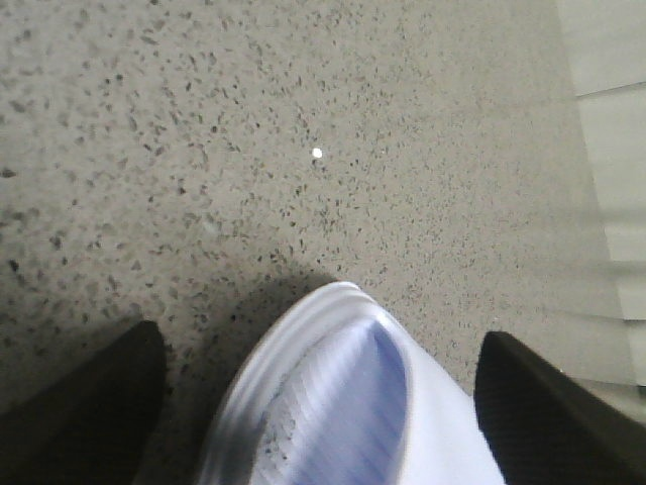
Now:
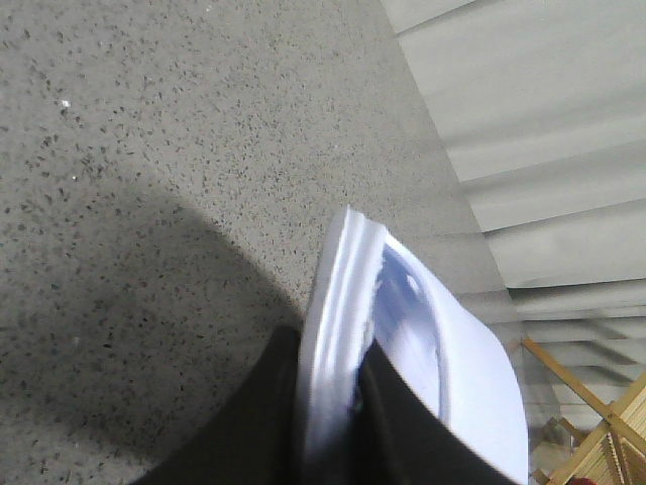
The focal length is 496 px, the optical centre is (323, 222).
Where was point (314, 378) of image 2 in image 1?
moved
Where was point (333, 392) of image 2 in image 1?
moved
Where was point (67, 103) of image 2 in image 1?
[317, 155]
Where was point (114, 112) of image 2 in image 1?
[349, 166]
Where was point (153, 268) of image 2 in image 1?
hidden
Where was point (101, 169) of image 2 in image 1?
[331, 223]
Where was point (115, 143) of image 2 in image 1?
[345, 198]
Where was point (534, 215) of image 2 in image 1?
out of view
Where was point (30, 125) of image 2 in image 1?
[288, 175]
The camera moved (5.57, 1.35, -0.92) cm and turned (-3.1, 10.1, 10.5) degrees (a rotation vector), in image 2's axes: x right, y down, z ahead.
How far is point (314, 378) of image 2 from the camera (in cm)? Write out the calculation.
Same point in image 1: it moved, so can't triangulate
Depth by eye ≈ 9.5 cm
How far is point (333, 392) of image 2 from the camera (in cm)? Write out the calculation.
Same point in image 1: it moved, so can't triangulate
Depth by eye ≈ 9.4 cm
